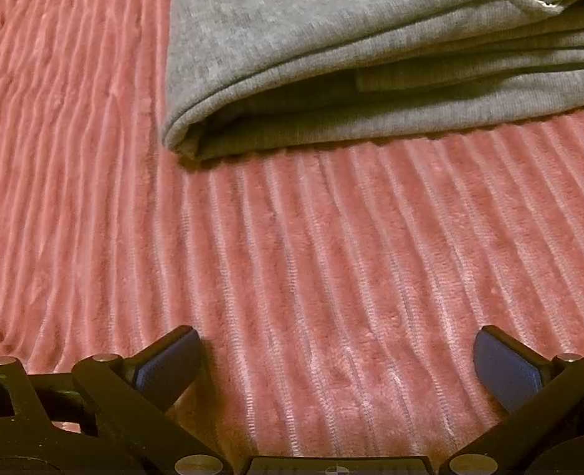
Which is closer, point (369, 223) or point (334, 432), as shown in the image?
point (334, 432)

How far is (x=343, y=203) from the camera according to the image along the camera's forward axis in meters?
0.180

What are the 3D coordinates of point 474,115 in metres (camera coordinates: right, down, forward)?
(0.077, -0.051, 0.179)

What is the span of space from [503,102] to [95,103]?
0.217 m

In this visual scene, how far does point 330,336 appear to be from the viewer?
0.156m

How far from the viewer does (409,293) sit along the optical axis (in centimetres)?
15.7

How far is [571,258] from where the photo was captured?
148 millimetres

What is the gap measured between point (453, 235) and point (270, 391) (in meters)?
0.087

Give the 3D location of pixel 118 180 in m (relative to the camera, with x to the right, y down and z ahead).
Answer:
(-0.084, -0.026, 0.211)

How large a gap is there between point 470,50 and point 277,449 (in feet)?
0.548

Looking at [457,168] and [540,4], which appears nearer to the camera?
[540,4]

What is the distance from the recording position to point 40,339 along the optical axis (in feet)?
0.585

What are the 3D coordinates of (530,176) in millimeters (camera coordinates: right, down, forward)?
(97, -25, 169)

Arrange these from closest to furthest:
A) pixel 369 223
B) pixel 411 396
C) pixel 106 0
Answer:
1. pixel 411 396
2. pixel 369 223
3. pixel 106 0

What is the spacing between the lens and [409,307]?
0.155 meters

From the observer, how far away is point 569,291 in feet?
0.469

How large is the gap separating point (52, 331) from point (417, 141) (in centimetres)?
17.8

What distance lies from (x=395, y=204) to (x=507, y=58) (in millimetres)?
79

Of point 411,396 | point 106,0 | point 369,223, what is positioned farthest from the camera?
point 106,0

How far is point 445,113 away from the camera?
0.595ft

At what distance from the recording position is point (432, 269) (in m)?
0.160

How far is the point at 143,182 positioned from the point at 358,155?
9.8 cm

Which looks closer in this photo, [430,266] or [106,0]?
[430,266]
